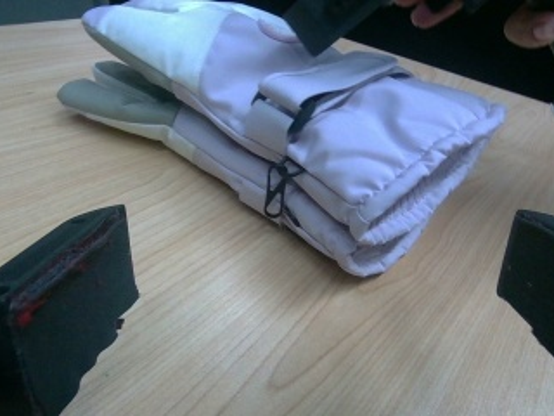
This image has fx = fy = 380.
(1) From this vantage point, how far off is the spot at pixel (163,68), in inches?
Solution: Looks like 7.7 in.
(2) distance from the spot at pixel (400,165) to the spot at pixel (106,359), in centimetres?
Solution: I get 12.6 cm.
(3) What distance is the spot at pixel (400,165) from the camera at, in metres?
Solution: Depth: 0.140 m.
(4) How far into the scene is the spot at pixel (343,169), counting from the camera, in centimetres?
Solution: 14.2 cm or so.
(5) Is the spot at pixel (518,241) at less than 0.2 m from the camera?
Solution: Yes
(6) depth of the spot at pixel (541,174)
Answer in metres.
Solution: It's about 0.268 m away.
